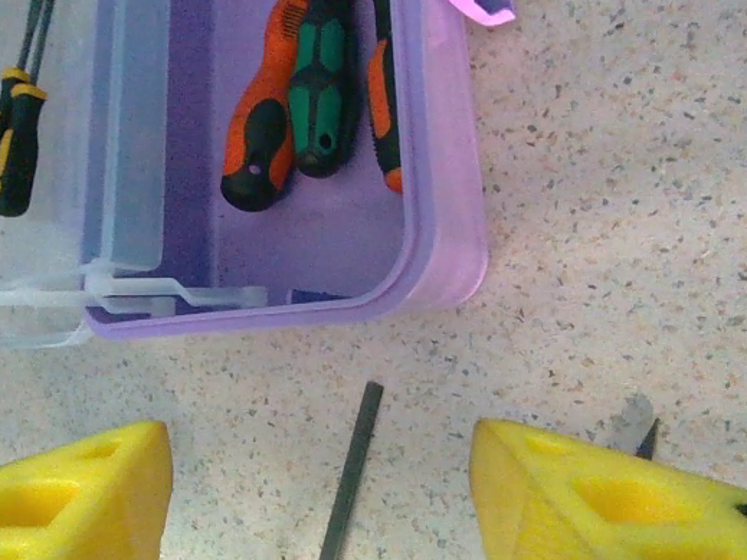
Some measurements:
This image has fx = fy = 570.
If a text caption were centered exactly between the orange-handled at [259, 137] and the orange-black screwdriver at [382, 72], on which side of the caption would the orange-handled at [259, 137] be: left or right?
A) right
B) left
B
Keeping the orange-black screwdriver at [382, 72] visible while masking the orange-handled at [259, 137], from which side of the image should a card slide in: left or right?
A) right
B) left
B
